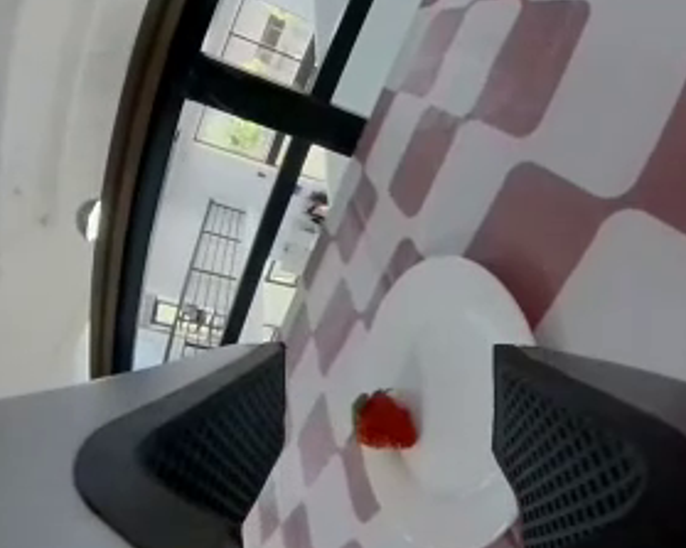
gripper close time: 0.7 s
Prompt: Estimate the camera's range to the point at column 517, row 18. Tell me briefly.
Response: Estimated at 0.175 m.

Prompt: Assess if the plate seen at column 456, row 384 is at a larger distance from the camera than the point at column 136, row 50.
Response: Nope.

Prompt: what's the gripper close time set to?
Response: 0.7 s

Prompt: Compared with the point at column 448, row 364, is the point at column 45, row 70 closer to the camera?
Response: Nope.

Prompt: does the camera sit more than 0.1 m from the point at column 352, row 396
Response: Yep.

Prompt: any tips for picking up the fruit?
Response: Grip it lightly so it doesn't bruise.

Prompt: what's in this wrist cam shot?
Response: A gripper with two dark textured fingers is over a white dish with a red strawberry on it, on a red and white checked surface, with dark-framed windows behind.

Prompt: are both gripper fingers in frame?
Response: Yes, both are visible.

